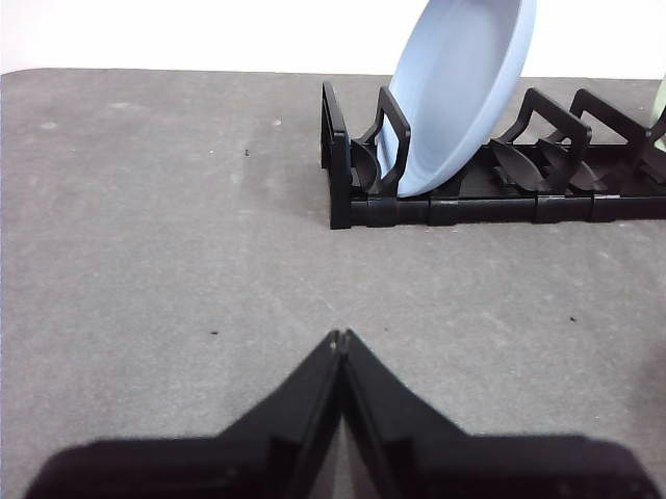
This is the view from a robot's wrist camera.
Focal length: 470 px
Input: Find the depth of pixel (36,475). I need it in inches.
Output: 7.9 inches from the camera.
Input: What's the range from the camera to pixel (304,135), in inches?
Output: About 19.5 inches from the camera.
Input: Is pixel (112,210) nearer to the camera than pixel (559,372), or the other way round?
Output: It looks like pixel (559,372) is nearer.
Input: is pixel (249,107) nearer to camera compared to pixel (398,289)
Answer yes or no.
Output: no
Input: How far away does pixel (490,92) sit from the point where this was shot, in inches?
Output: Looks like 10.7 inches.
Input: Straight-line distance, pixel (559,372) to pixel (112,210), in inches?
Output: Estimated: 12.8 inches.
